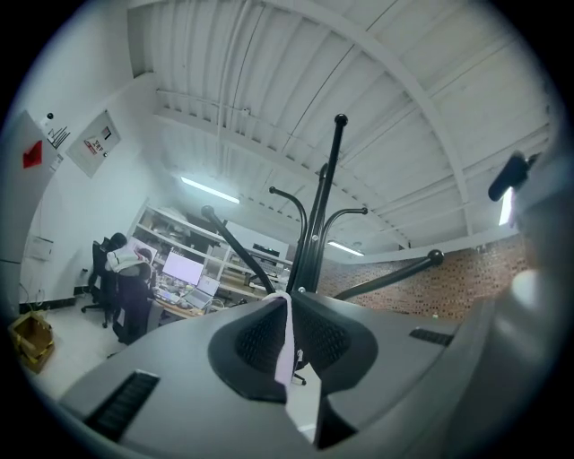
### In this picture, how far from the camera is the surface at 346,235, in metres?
3.159 m

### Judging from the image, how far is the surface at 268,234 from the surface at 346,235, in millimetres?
2083 mm

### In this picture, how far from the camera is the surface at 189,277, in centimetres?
170.6 cm

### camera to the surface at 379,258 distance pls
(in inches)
123.1 in

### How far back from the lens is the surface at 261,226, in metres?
3.546 m

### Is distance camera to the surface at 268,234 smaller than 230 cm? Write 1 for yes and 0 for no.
0

